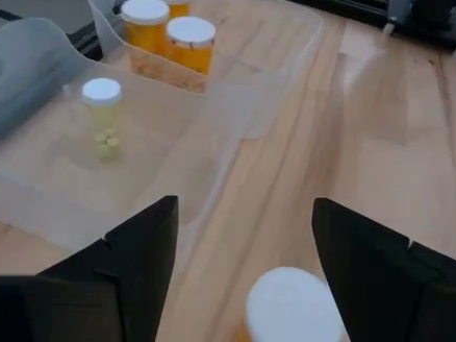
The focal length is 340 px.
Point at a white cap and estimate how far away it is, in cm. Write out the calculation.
Position in the image: (146, 11)
Edges: (121, 10), (169, 10)
Size in the image = 169 − 121 = 48 px
Real size ≈ 4.4 cm
Depth = focal length × real size ÷ size in the image = 340 × 4.4 ÷ 48 = 31.2 cm
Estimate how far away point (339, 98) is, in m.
0.39
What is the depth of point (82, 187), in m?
0.26
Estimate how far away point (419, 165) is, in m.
0.33
